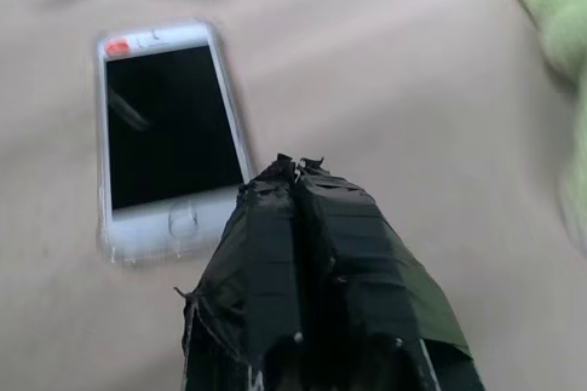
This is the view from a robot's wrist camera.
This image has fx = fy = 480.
depth of the white smartphone
Answer in a sentence. Answer: The depth of the white smartphone is 20.1 cm.
Work out how far the small red sticker is from the camera's viewpoint. Answer in a sentence. Answer: The distance from the camera to the small red sticker comes out to 24.7 cm.
What would you say the width of the white smartphone is? Answer in a sentence. Answer: The white smartphone is approximately 6.4 cm in width.
